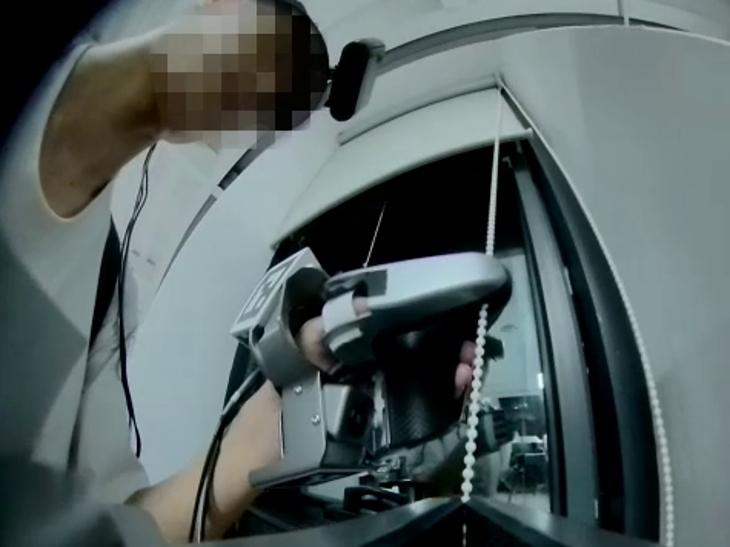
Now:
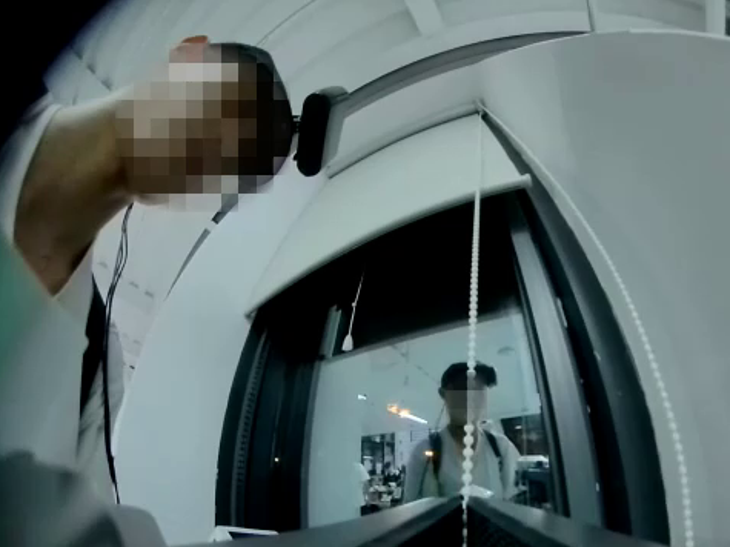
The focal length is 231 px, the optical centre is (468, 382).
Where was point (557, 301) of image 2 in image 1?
[564, 270]
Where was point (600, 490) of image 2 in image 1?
[592, 444]
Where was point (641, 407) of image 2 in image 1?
[636, 366]
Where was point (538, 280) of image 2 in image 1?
[547, 247]
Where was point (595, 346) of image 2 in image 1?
[597, 307]
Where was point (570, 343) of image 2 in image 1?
[574, 308]
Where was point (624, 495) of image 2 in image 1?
[616, 445]
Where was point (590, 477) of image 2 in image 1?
[584, 430]
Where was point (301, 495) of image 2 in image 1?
hidden
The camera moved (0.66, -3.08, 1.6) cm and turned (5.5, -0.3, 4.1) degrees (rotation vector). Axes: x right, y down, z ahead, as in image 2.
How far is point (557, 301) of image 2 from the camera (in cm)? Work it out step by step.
In image 1: (564, 270)
Lens distortion: too large to triangulate
Estimated depth: about 28.4 cm
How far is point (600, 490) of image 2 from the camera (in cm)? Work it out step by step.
In image 1: (592, 444)
Lens distortion: too large to triangulate
Estimated depth: about 19.9 cm
